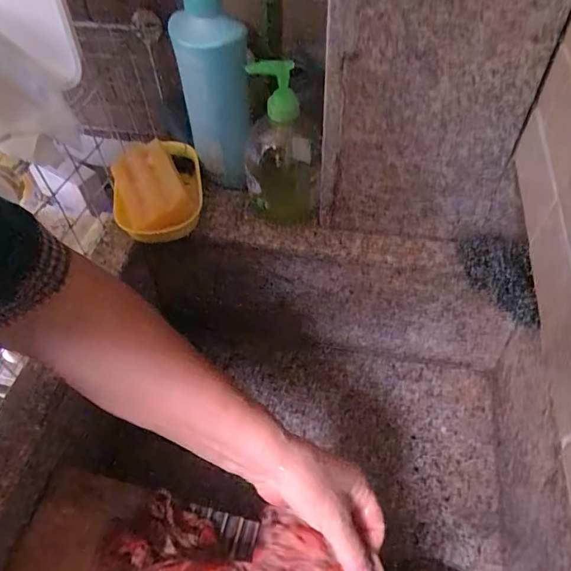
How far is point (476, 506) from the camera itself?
553 mm

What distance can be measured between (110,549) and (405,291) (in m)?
0.395

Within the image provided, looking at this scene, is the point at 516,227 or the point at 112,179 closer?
the point at 516,227

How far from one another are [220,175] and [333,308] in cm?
22.1

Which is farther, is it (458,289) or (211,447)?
(458,289)

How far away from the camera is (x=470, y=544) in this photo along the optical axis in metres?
0.532

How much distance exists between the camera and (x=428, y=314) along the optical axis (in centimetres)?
58.5

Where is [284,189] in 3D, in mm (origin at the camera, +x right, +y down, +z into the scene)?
(-1, -105, 514)

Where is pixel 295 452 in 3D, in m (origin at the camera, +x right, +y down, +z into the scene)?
(0.008, 0.130, 0.367)

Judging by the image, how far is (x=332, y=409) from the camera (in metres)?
0.640

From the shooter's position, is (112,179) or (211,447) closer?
(211,447)

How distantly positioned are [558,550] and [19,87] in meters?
0.605

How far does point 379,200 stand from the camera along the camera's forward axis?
492mm

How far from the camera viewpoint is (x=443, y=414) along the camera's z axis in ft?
2.069

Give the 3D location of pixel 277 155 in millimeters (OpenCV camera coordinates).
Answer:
(-8, -137, 496)

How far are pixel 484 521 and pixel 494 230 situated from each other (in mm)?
335

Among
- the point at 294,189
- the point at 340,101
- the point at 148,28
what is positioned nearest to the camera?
the point at 340,101

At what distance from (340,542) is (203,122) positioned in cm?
42.4

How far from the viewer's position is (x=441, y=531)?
0.539 metres

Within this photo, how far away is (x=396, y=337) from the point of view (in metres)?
0.639

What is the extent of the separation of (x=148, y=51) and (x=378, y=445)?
584mm

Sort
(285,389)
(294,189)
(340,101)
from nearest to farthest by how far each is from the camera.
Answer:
(340,101) < (294,189) < (285,389)

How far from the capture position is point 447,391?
0.644 meters
